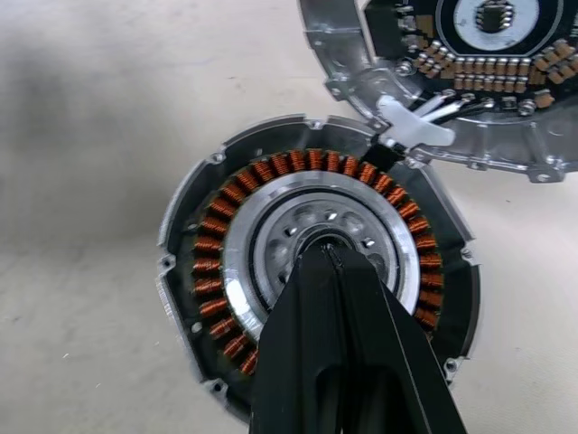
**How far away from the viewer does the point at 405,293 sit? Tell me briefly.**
About 10.7 cm.

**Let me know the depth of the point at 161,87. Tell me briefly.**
Close to 14.2 cm.

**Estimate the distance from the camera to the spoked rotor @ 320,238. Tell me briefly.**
It's about 10.8 cm away.

